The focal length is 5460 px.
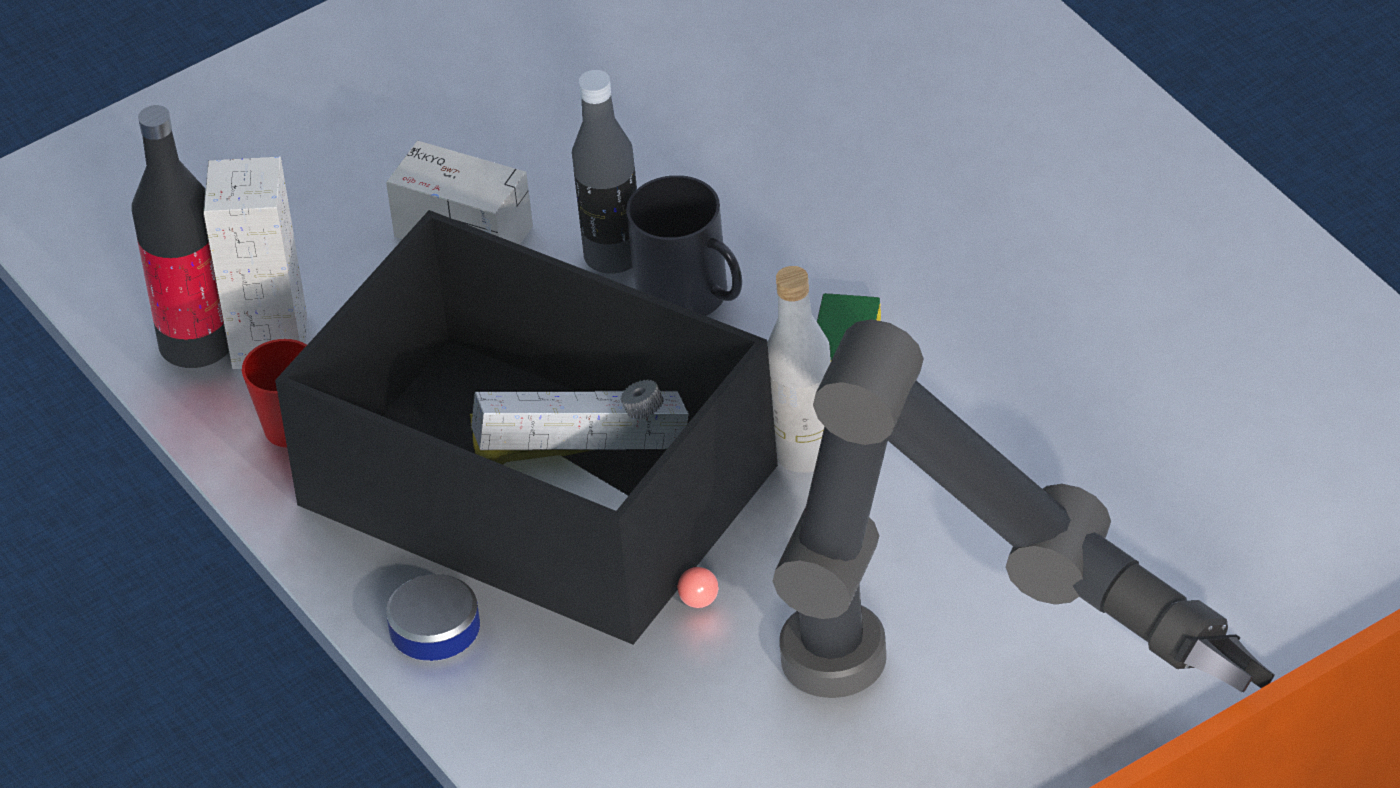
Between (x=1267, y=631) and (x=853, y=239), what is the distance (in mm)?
660

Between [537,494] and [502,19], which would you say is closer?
[537,494]

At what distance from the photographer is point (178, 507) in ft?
20.668

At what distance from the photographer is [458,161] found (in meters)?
5.425

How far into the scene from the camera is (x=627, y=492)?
5.191 meters

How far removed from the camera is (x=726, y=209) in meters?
5.461

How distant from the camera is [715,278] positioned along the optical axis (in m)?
5.335

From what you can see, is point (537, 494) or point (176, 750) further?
point (176, 750)

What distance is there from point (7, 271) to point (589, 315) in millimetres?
651

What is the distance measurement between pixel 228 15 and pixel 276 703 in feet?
3.843

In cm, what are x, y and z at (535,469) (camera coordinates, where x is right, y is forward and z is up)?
(-15.6, 517.3, -7.2)

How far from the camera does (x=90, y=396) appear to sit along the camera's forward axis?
6.437m

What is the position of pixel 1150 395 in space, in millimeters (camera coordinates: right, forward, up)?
(432, 5238, -1)

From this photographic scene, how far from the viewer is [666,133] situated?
5.545m

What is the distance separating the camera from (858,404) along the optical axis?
4704mm

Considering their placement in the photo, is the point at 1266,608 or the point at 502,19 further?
the point at 502,19

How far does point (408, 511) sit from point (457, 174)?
17.44 inches
